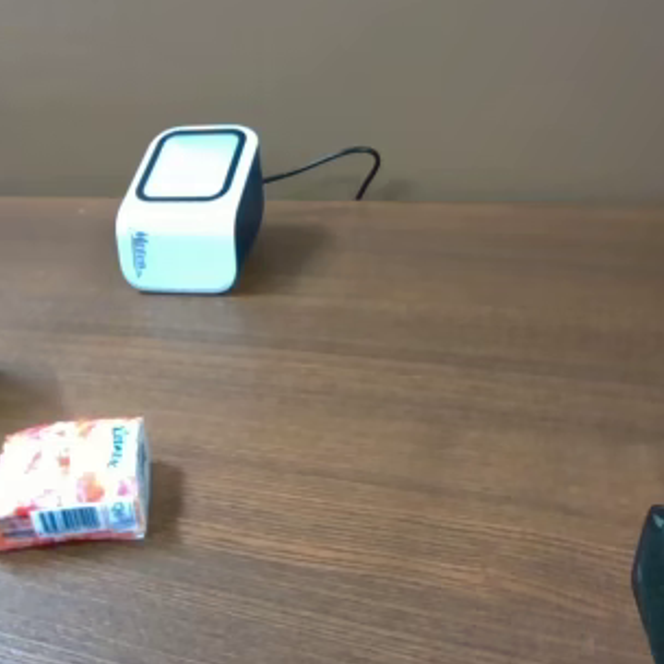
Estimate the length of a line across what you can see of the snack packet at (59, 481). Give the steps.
True span ~ 5.5 cm
Endpoints: (54, 424), (65, 540)
Span in pixels = sqrt((65 - 54)**2 + (540 - 424)**2) = 117 px
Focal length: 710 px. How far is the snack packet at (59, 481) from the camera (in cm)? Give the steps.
Distance from the camera = focal length * true span / span in pixels = 710 * 5.5 / 117 = 33.4 cm
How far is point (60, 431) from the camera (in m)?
0.341
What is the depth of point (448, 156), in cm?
61.1
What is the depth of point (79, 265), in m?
0.577
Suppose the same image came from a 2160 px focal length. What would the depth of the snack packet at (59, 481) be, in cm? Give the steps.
Distance from the camera = focal length * true span / span in pixels = 2160 * 5.5 / 117 = 101.5 cm
